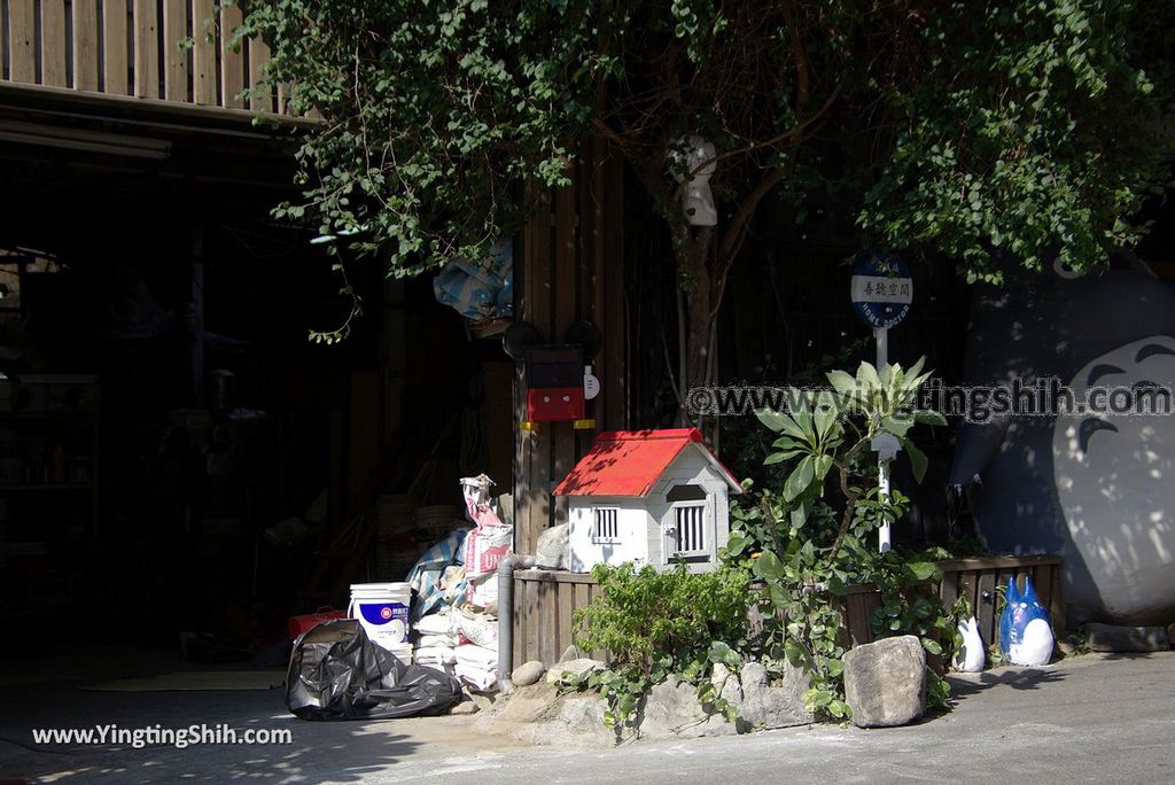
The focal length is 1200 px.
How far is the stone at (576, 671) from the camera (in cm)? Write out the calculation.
Edge pixels: (547, 670), (606, 667)
Actual span ≈ 38.9 cm
Span in the image = √((606 - 547)² + (670 - 667)²) = 59 px
Depth = focal length · actual span / span in the image = 1200 · 38.9 / 59 = 791.2 cm
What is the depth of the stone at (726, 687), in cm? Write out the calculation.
Edge pixels: (711, 671), (742, 698)
Actual span ≈ 24.9 cm
Span in the image = √((742 - 711)² + (698 - 671)²) = 41 px
Depth = focal length · actual span / span in the image = 1200 · 24.9 / 41 = 728.8 cm
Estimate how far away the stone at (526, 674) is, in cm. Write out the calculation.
Edge pixels: (511, 684), (544, 665)
Actual span ≈ 25.1 cm
Span in the image = √((544 - 511)² + (684 - 665)²) = 38 px
Depth = focal length · actual span / span in the image = 1200 · 25.1 / 38 = 792.6 cm
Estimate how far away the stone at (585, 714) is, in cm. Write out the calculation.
Edge pixels: (557, 714), (605, 714)
Actual span ≈ 29.5 cm
Span in the image = 605 - 557 = 48 px
Depth = focal length · actual span / span in the image = 1200 · 29.5 / 48 = 737.5 cm
